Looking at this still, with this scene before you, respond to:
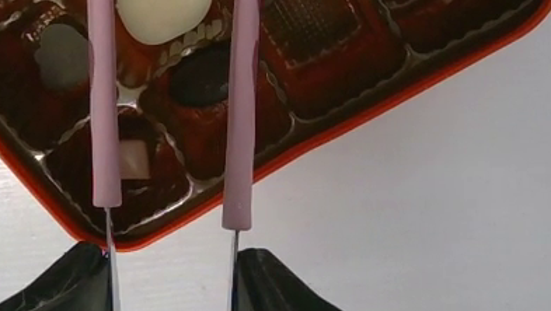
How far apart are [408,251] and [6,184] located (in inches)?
7.86

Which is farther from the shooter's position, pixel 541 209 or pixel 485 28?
pixel 541 209

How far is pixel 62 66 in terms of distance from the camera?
0.211 m

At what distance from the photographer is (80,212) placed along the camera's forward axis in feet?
0.723

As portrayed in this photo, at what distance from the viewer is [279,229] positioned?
299 millimetres

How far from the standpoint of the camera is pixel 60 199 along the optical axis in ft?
0.709

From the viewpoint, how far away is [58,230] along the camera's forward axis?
28.7 centimetres

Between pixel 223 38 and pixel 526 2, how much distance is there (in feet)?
0.316

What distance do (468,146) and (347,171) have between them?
55mm

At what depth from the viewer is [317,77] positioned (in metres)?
0.218

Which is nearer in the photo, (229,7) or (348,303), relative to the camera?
(229,7)

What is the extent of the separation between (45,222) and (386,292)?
0.177 m

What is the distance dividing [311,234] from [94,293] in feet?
0.650

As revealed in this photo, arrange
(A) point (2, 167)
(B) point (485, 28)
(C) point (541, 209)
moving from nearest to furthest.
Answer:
(B) point (485, 28) → (A) point (2, 167) → (C) point (541, 209)

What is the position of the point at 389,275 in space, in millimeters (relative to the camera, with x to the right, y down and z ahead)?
(56, 61, 317)

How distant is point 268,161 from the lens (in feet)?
0.686

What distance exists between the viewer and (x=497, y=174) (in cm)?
29.8

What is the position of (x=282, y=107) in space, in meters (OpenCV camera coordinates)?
(0.002, -0.017, 0.215)

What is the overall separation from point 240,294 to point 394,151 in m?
0.175

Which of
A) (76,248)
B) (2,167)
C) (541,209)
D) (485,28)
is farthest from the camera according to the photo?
(541,209)

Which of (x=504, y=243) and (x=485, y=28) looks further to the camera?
(x=504, y=243)

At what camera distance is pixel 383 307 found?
1.068ft

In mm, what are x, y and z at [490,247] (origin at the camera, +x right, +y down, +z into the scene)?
(104, 46, 316)
